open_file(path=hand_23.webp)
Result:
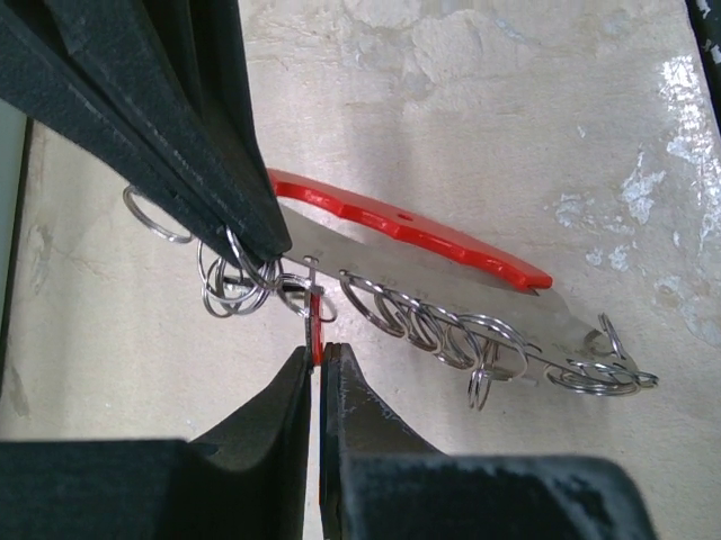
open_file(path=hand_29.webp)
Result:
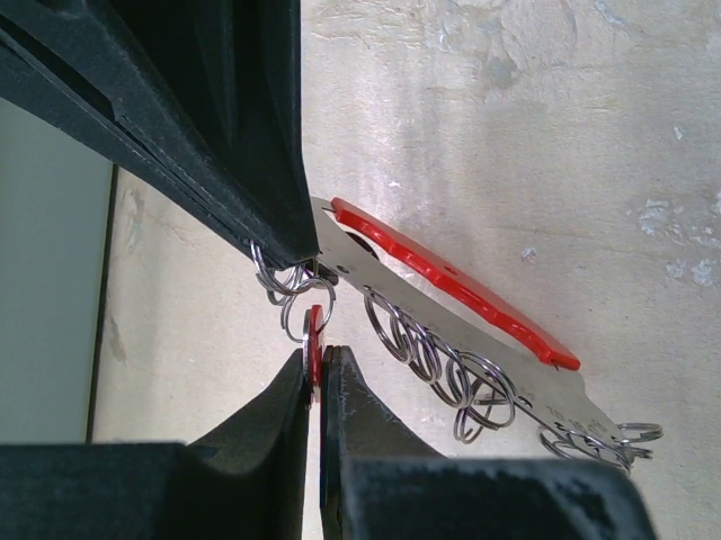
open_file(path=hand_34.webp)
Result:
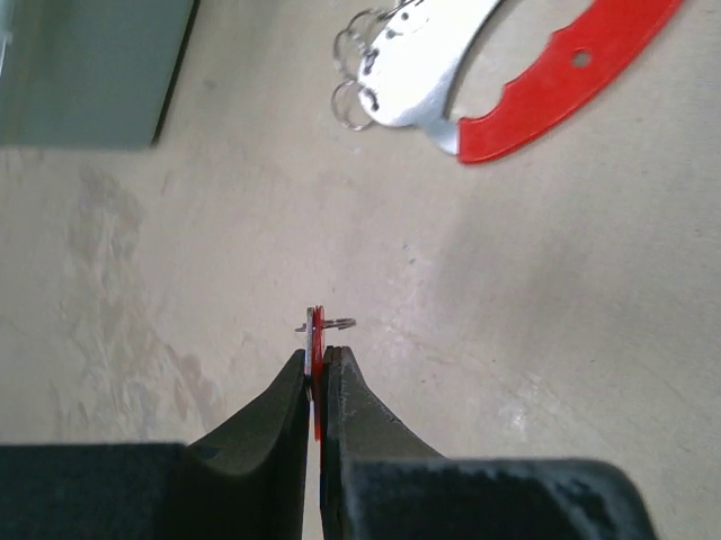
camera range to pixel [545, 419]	0.205 metres
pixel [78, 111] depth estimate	0.254 metres
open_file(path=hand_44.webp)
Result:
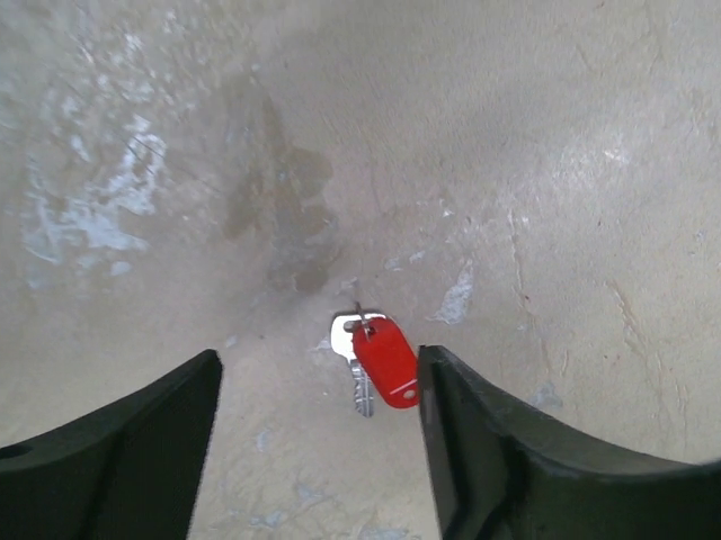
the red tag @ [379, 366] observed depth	0.209 metres
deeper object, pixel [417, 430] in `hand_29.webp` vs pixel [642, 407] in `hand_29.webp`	pixel [417, 430] in `hand_29.webp`
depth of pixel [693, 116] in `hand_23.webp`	0.175 metres
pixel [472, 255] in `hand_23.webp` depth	0.176 metres
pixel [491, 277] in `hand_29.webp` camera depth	0.205 metres
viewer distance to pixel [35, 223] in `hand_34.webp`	0.395 metres
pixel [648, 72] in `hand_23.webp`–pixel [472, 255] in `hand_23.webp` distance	0.097 metres
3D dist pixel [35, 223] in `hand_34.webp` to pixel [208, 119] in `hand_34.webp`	0.215 metres
